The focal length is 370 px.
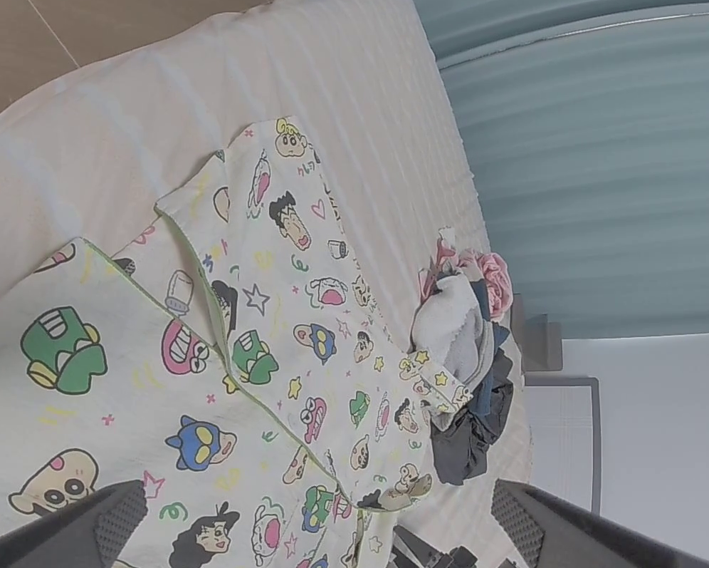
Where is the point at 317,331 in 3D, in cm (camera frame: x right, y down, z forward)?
(-3.8, 4.8, 37.4)

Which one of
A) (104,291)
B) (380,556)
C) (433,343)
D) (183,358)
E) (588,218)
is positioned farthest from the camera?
(588,218)

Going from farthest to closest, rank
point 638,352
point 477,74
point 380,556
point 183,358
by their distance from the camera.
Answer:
point 638,352
point 477,74
point 380,556
point 183,358

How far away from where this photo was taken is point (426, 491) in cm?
49.1

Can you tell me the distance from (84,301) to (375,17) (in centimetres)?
78.9

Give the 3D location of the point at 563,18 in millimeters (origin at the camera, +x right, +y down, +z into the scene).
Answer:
(725, -905, 1019)

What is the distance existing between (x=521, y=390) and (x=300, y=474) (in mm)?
1675

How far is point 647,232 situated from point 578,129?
627mm

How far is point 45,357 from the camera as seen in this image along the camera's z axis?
0.152 metres

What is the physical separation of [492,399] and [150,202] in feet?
2.477

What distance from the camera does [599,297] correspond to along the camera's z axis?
1852 millimetres

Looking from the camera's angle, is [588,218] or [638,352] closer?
[588,218]

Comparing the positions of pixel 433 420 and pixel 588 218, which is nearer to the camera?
pixel 433 420

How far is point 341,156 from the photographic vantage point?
483 mm

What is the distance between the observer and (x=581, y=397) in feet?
5.891

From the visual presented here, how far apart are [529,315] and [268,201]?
218.4 centimetres

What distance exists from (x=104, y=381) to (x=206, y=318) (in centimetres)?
9.2

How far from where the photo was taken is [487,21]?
3.686 ft

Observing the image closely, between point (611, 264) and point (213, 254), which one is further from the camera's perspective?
point (611, 264)

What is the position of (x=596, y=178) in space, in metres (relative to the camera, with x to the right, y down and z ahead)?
(1.032, -0.455, 1.407)

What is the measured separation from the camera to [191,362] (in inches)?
9.39

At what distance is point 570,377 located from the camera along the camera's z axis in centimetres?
191.3

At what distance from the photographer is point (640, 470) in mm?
1385
